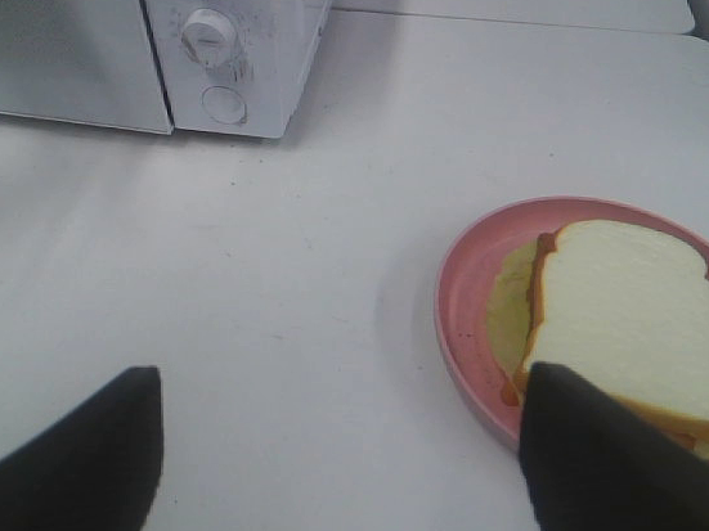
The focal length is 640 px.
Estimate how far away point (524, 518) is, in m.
0.34
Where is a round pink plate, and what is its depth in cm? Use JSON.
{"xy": [472, 262], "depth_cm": 44.0}
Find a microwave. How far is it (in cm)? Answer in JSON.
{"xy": [157, 46], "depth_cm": 48.2}
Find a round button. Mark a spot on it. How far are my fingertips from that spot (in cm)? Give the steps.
Where the fingertips would meet: pixel (343, 410), depth ≈ 12.0 cm
Round button: pixel (227, 107), depth ≈ 51.4 cm
Ahead = object depth - fingertip depth = 51.4 - 12.0 = 39.4 cm
Right of the fingertips ≈ -9.2 cm
Down from the fingertips ≈ -14.0 cm
Distance = sqrt(ahead^2 + right^2 + down^2) = sqrt(39.4^2 + (-9.2)^2 + (-14.0)^2) = 42.8 cm
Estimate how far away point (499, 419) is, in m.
0.36
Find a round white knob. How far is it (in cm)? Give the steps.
Position in the image: (209, 34)
Edge pixels: (209, 9), (209, 67)
Size in pixels = 67 - 9 = 58 px
Real size ≈ 3.9 cm
Depth = focal length * real size / size in pixels = 640 * 3.9 / 58 = 43.0 cm
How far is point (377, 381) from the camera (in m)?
0.40
